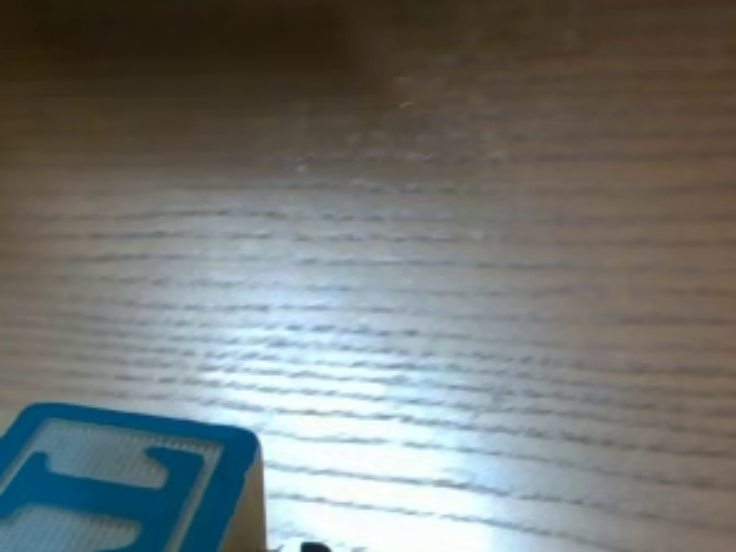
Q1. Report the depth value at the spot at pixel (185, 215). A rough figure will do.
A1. 0.17 m.

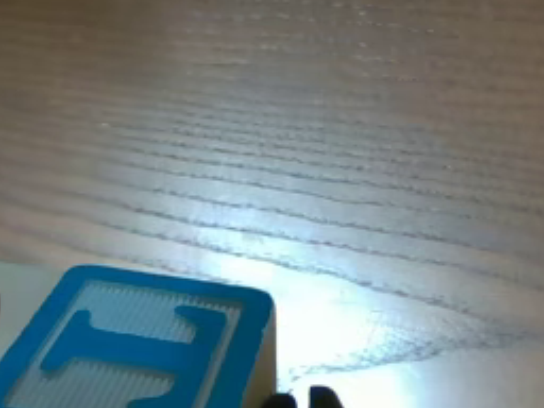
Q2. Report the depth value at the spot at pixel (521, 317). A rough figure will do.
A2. 0.24 m.

